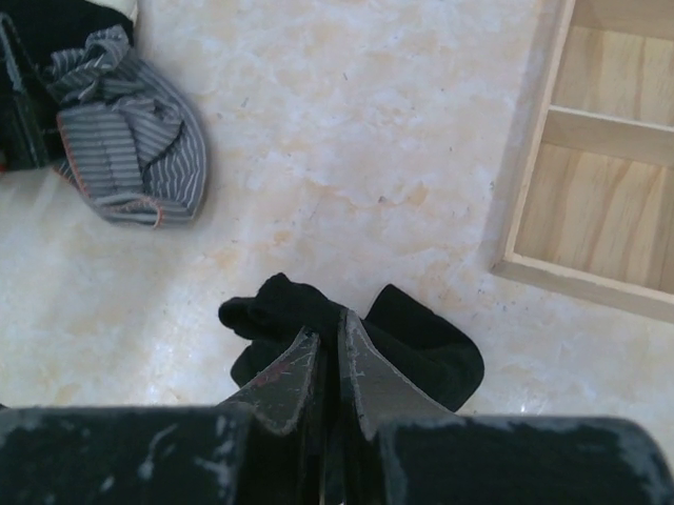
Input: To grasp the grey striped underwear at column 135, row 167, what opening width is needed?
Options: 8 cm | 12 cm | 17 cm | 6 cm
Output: 12 cm
